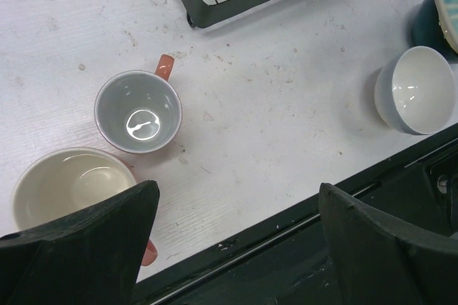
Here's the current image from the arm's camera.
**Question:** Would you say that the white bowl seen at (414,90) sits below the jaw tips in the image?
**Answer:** No.

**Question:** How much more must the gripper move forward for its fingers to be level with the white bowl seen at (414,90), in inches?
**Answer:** ~9.9 in.

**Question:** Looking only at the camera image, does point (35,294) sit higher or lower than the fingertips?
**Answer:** Lower.

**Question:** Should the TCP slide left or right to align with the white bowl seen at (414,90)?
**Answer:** Right.

